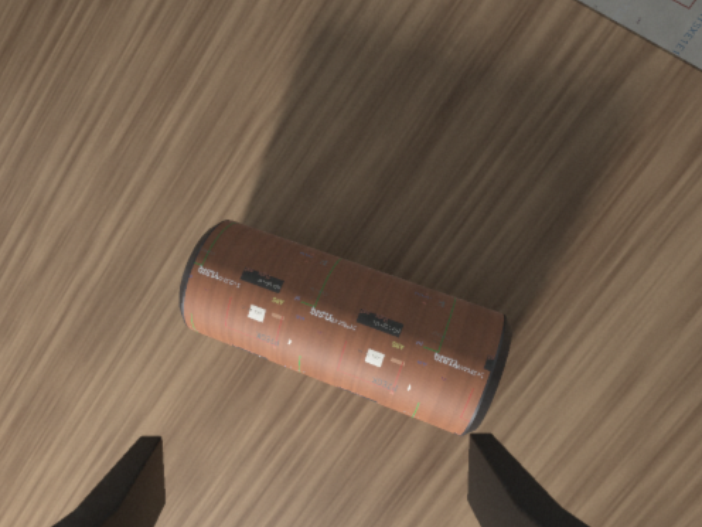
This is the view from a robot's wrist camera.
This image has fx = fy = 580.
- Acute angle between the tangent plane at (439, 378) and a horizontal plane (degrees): 7°
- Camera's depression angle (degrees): 81°
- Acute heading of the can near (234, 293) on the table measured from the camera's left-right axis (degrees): 19°
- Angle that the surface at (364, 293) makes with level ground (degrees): 41°
